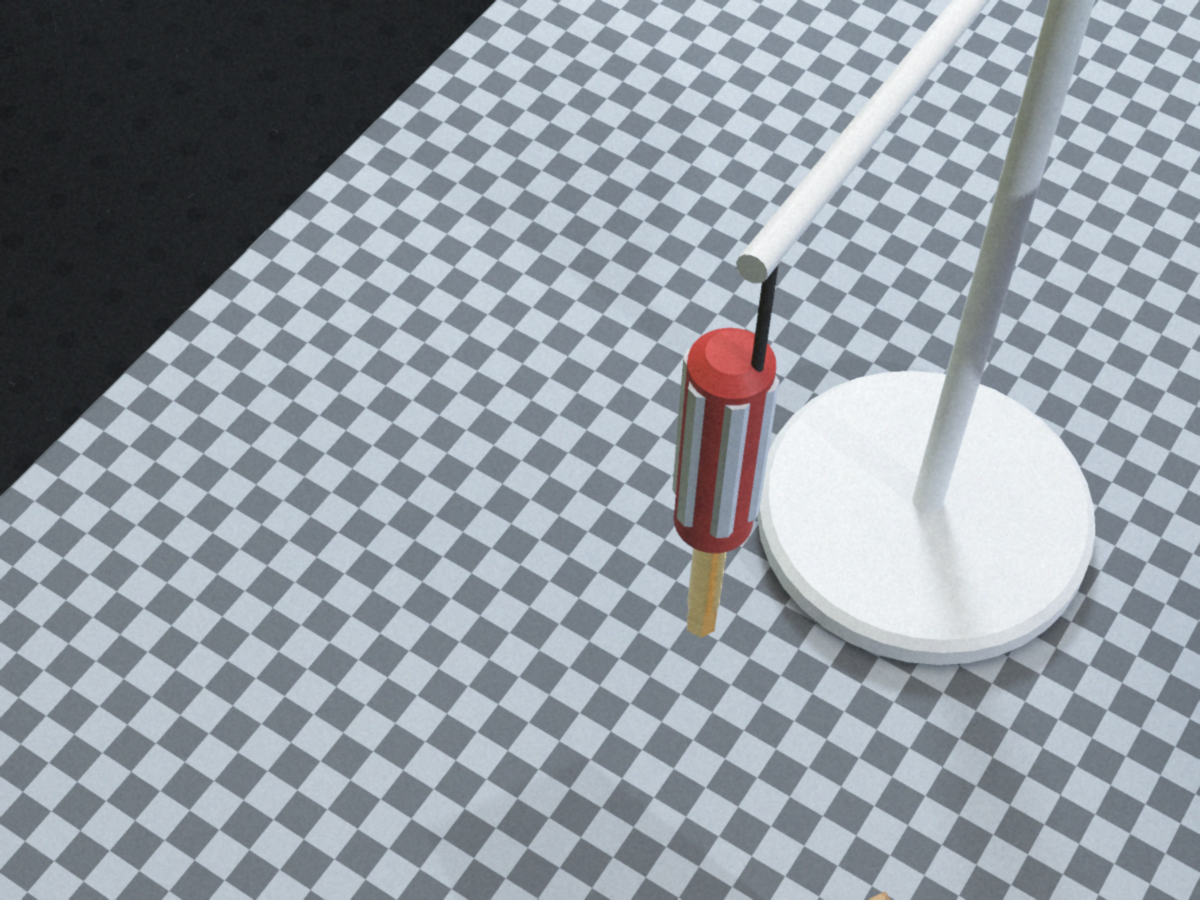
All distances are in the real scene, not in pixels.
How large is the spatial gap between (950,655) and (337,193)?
292 millimetres

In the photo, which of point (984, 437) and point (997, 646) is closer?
point (997, 646)

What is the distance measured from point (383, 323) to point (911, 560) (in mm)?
209

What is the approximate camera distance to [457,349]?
0.680 m

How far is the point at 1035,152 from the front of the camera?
19.13 inches

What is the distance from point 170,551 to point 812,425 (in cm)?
22.0

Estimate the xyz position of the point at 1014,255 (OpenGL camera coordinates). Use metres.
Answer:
(0.114, 0.053, -0.521)

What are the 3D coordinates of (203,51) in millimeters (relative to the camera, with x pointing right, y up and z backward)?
(-389, 391, -1860)

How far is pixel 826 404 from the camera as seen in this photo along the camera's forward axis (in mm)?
651

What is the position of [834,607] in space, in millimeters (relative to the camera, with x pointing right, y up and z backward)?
(75, -50, -606)

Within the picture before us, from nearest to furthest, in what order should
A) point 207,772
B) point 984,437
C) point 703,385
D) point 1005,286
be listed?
1. point 703,385
2. point 1005,286
3. point 207,772
4. point 984,437

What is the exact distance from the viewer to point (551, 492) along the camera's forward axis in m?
0.645

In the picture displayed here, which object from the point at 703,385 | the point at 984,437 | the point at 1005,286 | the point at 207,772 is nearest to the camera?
the point at 703,385

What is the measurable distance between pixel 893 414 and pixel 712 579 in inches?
10.92

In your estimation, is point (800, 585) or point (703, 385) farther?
point (800, 585)

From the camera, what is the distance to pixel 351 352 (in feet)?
2.225

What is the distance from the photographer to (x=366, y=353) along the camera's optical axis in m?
0.678

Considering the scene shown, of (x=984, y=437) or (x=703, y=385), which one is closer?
(x=703, y=385)

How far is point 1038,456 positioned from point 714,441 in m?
0.328

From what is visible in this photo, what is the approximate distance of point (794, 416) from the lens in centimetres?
65.0

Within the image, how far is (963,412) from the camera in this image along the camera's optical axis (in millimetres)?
580

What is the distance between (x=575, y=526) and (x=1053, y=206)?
233 mm

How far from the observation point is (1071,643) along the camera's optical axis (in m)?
0.615
